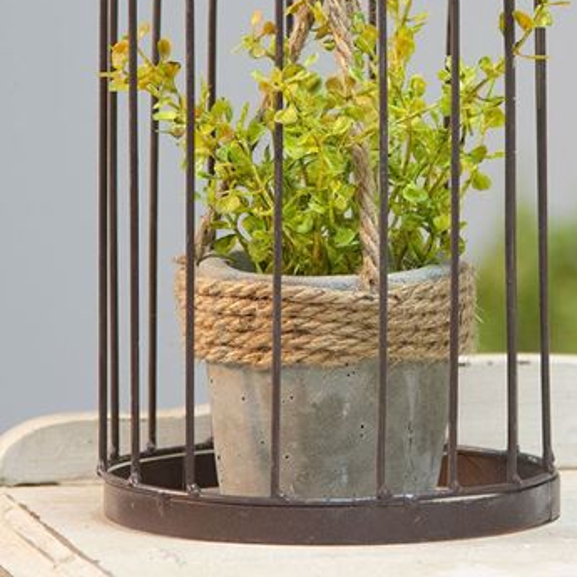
- camera range to the birdcage at (316, 151): 112.2 cm
- camera range to the cement pot at (330, 412): 112.0 cm
- camera range to the potted plant at (331, 229): 113.9 cm
- camera range to the birdcage base ring at (330, 515): 109.7 cm
- camera range to point (154, 81): 115.0 cm
